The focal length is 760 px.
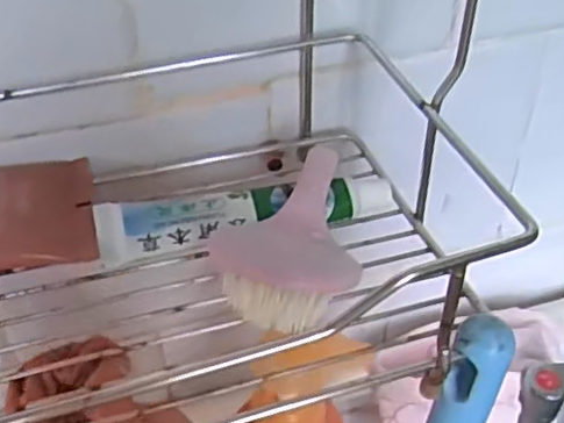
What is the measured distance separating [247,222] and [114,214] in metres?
0.055

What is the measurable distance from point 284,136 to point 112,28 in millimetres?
101

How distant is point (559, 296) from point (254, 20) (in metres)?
0.332

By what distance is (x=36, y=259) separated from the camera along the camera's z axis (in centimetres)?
30.4

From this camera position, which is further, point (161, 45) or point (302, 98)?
point (302, 98)

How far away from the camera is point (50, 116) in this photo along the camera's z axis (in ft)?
1.084

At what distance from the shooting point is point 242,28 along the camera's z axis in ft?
1.082

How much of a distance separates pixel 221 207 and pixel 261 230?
0.020 m

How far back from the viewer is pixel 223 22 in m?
0.327

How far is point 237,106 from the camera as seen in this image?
35.3cm

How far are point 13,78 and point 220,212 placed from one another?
0.101 m

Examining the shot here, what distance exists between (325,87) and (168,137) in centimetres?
7.8

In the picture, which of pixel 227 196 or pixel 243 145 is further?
pixel 243 145

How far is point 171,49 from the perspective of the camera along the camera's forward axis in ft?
1.067

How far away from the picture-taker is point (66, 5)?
11.93 inches

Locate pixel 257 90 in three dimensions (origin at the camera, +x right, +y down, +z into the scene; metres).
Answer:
(-0.011, -0.057, 0.352)

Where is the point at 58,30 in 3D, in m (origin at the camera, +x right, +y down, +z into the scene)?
(-0.090, -0.073, 0.308)

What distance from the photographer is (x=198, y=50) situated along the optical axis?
330 millimetres

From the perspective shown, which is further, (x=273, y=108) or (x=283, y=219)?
(x=273, y=108)

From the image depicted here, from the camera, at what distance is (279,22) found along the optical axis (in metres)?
0.331

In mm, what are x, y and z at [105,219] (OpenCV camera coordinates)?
(-73, 3, 316)
